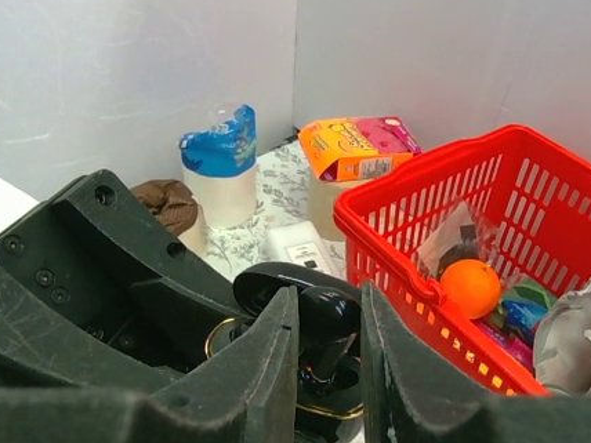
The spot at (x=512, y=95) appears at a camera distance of 71.0 cm.
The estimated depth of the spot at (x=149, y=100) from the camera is 86.3 cm.
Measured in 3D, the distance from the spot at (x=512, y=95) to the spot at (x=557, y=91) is 6.2 cm.
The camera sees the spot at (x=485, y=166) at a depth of 67.9 cm.
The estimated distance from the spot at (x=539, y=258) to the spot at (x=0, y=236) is 67.9 cm.
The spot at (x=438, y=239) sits 69.5 cm from the camera.
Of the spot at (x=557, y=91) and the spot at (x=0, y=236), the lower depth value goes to the spot at (x=0, y=236).
